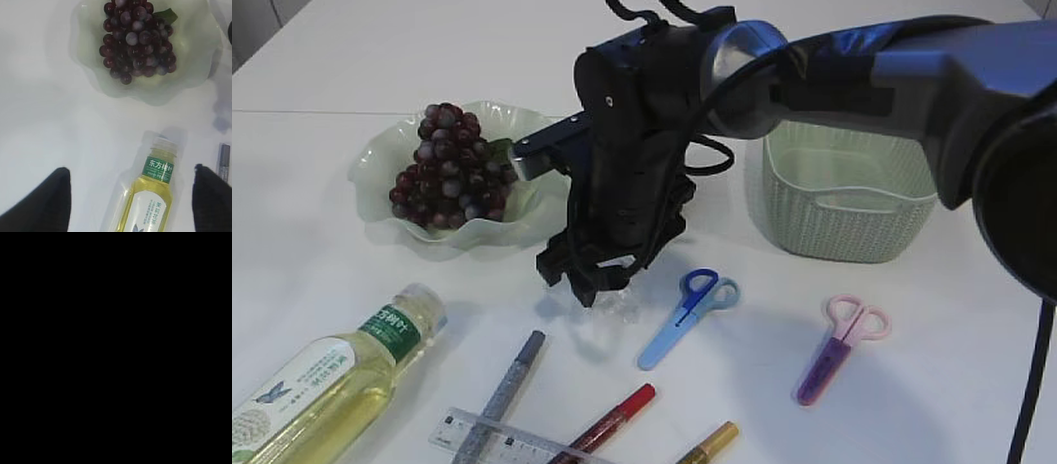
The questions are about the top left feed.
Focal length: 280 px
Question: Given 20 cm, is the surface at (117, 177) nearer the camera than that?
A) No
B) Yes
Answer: A) No

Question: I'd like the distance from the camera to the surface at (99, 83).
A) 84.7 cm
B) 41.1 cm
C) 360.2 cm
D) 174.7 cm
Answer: B) 41.1 cm

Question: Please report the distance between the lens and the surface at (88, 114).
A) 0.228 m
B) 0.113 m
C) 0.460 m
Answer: C) 0.460 m

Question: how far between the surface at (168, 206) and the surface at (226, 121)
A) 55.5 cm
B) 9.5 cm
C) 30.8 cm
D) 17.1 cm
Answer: D) 17.1 cm

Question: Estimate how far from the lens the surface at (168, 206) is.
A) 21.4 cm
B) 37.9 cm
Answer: B) 37.9 cm

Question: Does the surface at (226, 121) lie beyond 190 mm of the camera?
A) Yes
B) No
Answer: A) Yes

